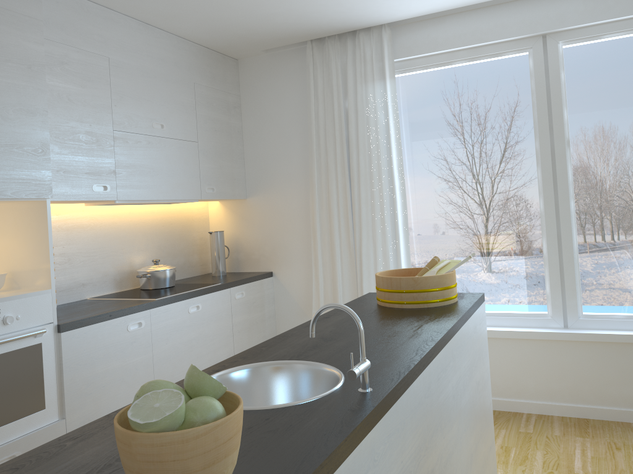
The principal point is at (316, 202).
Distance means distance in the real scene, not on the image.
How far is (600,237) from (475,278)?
83 centimetres

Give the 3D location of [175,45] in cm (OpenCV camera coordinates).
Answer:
(-98, -110, 381)

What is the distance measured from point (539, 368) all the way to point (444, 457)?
6.78 ft

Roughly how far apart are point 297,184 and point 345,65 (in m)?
0.98

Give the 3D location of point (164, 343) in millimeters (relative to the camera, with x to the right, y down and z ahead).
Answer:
(-895, 830, 3215)

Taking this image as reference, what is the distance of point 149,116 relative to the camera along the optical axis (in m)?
3.53

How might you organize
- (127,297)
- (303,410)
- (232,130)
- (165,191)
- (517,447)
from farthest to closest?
(232,130) → (165,191) → (127,297) → (517,447) → (303,410)

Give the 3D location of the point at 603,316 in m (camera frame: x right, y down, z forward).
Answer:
(1.81, 0.72, 3.46)

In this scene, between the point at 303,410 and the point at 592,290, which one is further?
the point at 592,290

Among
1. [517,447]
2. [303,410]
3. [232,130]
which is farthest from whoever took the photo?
[232,130]

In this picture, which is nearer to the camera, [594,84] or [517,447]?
[517,447]

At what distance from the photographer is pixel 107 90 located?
10.6 feet

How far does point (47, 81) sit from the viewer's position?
285 centimetres

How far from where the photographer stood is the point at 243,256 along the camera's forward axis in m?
4.51

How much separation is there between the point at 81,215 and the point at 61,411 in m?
1.30

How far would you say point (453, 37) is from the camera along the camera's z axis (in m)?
3.76

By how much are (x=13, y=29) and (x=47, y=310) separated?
51.1 inches

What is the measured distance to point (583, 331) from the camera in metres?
3.44

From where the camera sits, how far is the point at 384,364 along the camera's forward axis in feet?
5.15

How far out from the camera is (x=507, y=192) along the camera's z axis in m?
3.71

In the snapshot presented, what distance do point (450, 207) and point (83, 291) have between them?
2509 millimetres

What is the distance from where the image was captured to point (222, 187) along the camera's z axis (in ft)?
13.8

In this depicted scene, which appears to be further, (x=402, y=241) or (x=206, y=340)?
(x=402, y=241)
